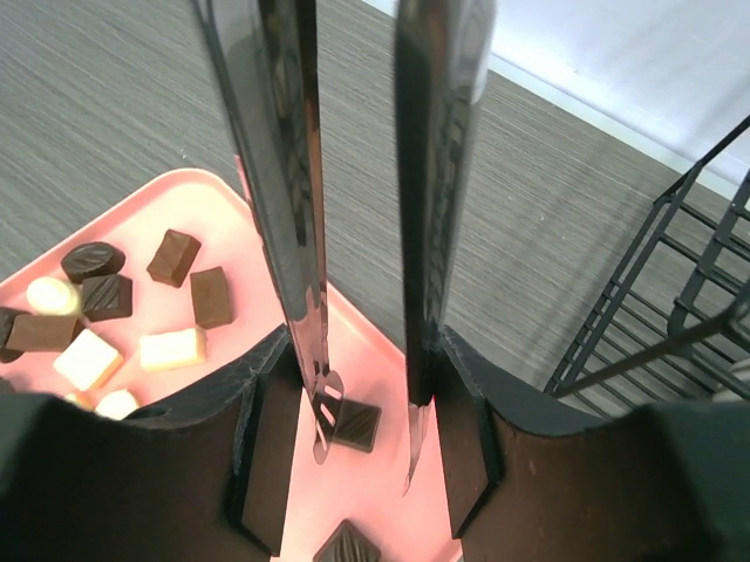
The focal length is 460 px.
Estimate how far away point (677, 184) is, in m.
0.33
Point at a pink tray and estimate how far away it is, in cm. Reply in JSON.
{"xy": [358, 486], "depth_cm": 26.0}
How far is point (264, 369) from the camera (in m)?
0.09
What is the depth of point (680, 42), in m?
0.33
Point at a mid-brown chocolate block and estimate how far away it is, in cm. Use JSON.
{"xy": [172, 260], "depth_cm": 29.5}
